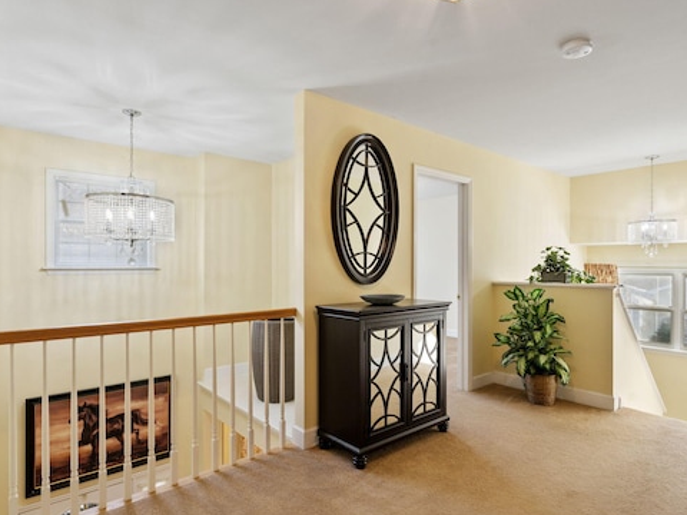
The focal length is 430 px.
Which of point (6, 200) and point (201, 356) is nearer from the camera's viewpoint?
point (6, 200)

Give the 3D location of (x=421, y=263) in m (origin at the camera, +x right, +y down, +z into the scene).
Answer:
(1.34, 0.11, 7.25)

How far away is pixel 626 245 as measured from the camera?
5.46 m

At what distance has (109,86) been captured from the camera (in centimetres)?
288

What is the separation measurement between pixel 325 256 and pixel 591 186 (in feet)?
13.4

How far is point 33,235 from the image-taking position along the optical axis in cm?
380

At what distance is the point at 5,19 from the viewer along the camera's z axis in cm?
211

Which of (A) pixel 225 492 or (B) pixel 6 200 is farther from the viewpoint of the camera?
(B) pixel 6 200

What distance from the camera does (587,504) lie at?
211 centimetres

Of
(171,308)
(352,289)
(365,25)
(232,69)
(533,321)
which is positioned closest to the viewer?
(365,25)

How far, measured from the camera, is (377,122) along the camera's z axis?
3319 mm

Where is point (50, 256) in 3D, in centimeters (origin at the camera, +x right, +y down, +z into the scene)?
(-256, 0, 387)

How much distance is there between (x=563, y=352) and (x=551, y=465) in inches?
56.5

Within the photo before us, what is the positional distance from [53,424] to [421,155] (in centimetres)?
400

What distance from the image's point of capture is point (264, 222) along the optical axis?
16.3 ft

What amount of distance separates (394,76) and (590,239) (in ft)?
13.0

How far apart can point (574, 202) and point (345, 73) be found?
163 inches

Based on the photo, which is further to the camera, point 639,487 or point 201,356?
point 201,356

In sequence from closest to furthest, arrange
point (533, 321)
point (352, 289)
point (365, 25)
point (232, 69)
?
point (365, 25) → point (232, 69) → point (352, 289) → point (533, 321)

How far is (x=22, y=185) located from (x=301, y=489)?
11.3 ft

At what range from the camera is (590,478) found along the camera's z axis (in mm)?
2370

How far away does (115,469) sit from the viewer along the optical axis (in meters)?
3.88

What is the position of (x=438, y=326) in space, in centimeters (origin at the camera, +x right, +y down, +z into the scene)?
(71, 51, 315)
